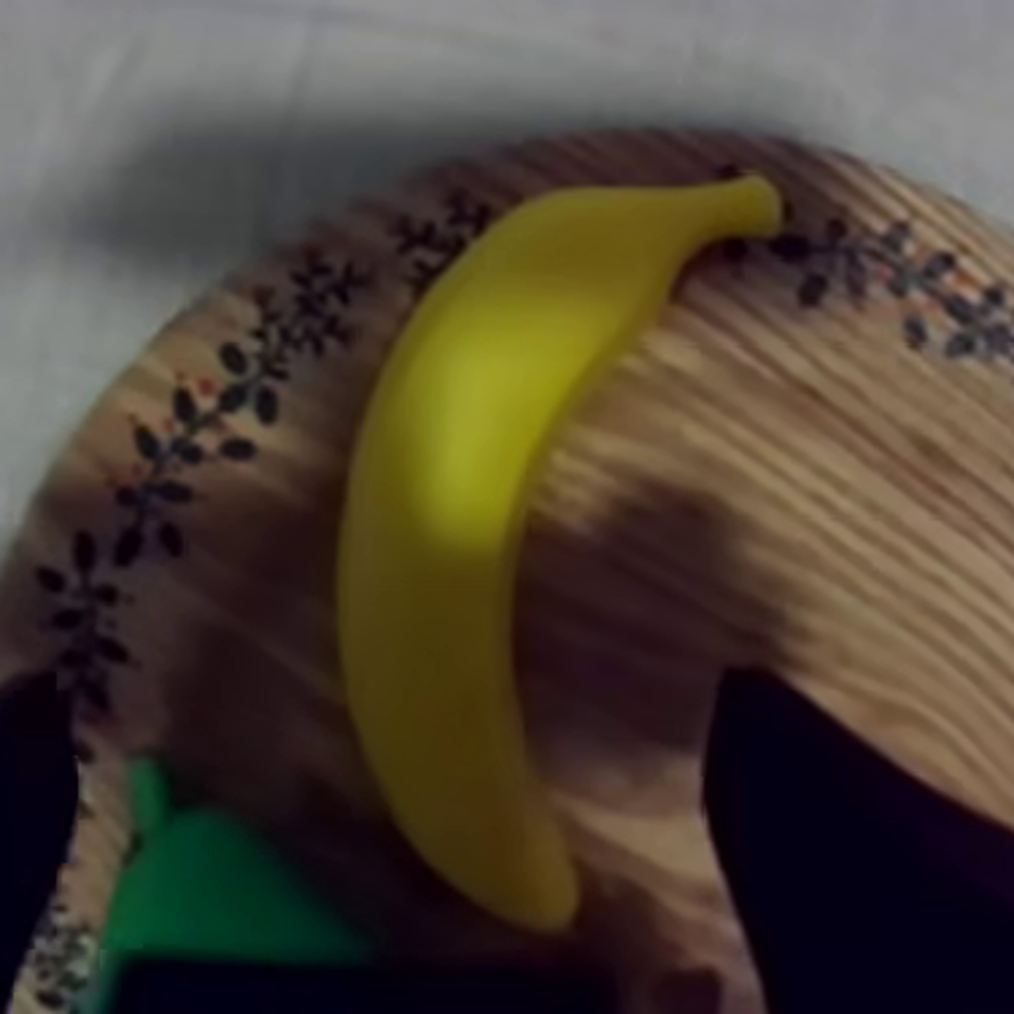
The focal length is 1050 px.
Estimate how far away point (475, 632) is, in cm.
17.5
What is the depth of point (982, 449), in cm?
19.2
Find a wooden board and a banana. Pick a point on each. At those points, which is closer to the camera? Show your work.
Wooden board: at (888, 497), depth ≈ 19.7 cm
Banana: at (556, 287), depth ≈ 17.3 cm
Compare the depths: 17.3 < 19.7
Closer to the camera: banana
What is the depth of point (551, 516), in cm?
20.7
